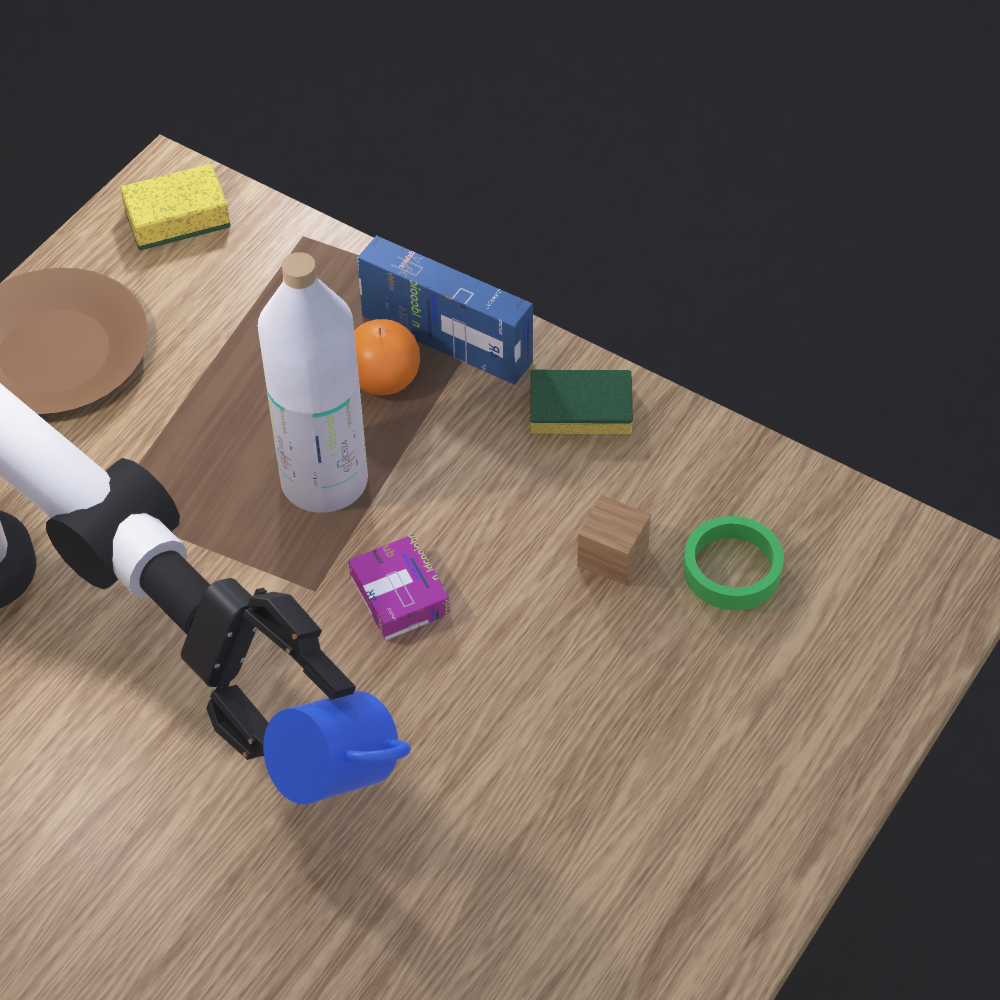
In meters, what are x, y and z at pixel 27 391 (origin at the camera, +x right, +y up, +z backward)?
(-0.489, 0.112, -2.283)

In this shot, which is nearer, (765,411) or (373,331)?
(373,331)

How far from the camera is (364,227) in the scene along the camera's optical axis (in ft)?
11.192

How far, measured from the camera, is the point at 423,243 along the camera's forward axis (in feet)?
11.120

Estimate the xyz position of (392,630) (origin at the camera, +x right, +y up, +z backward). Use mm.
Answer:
(-102, -124, -2089)

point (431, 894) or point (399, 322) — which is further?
point (399, 322)

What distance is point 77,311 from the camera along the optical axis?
2350 mm

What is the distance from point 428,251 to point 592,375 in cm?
116.3

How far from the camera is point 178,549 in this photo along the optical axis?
1952 mm

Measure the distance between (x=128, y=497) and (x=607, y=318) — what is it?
1450mm

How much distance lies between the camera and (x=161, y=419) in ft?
7.429

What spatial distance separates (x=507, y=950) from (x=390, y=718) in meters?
0.239

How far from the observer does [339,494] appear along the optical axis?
85.55 inches

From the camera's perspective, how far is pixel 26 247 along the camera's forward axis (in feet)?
11.132

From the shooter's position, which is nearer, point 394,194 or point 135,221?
point 135,221

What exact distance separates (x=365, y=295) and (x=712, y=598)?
507 mm

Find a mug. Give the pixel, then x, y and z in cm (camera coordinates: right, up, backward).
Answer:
(331, 747), at (-13.6, -19.9, -177.6)

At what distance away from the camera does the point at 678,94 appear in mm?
3585
